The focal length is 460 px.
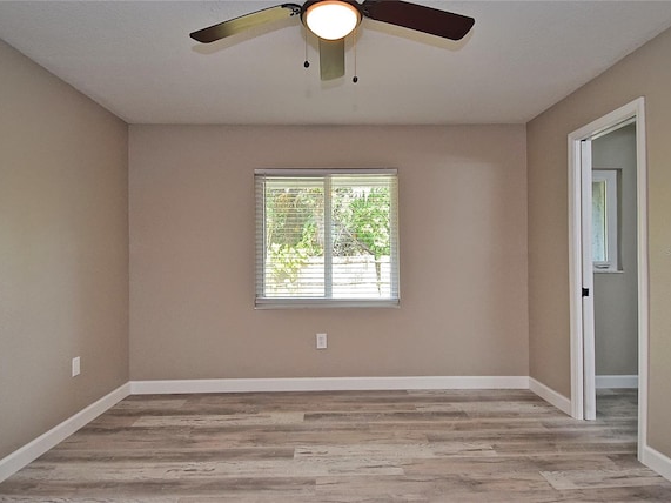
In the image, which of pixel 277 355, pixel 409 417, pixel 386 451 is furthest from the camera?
pixel 277 355

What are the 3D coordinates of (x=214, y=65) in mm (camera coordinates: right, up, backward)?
(-733, 1128, -2759)

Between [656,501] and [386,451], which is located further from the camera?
[386,451]

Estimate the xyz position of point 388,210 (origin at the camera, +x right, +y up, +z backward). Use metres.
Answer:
(0.46, 0.35, -3.99)

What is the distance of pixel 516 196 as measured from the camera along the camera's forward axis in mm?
4030

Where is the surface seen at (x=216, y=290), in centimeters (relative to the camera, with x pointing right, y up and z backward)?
(-103, -34, -394)

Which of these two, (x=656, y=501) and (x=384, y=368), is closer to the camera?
(x=656, y=501)

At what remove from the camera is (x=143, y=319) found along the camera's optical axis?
392 cm

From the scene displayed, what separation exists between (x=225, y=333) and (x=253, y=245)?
0.80 metres

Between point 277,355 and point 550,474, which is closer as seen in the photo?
point 550,474

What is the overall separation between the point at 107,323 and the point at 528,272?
353cm

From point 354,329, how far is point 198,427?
1.49 meters

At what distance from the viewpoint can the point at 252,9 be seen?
2.17 metres

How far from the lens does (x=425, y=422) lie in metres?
3.18

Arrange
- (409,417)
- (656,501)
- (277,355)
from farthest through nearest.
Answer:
1. (277,355)
2. (409,417)
3. (656,501)

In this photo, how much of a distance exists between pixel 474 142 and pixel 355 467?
112 inches

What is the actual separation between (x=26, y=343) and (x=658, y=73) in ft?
12.4

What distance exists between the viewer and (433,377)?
398 cm

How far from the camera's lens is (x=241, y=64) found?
276 cm

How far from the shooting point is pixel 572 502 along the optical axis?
219 cm

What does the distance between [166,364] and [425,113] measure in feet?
9.96

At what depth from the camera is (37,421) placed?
2.70 metres

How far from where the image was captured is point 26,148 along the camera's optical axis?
260cm
